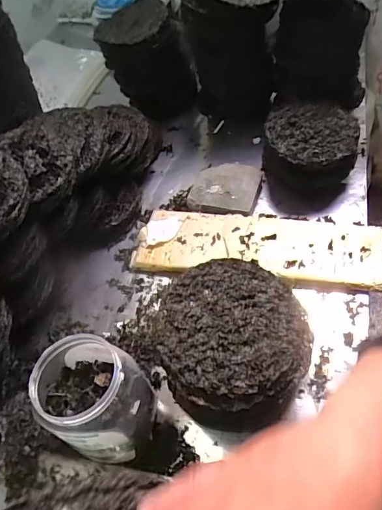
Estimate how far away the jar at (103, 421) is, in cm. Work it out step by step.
Endpoints: (38, 358), (150, 436)
Physical span ≈ 19.4 cm
Apparent span = √((150 - 38)² + (436 - 358)²) = 136 px
Focal length ≈ 410 px
Distance = focal length × physical span / apparent span = 410 × 19.4 / 136 = 58.5 cm
